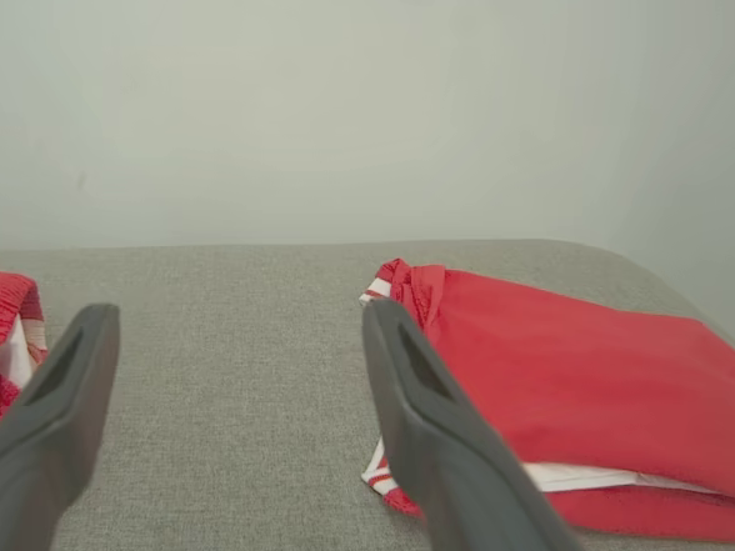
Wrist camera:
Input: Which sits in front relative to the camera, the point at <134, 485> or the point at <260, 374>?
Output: point at <134, 485>
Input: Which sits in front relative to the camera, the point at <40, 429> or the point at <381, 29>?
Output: point at <40, 429>
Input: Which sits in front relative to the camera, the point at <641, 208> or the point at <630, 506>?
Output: point at <630, 506>
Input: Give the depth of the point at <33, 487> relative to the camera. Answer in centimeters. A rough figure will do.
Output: 7
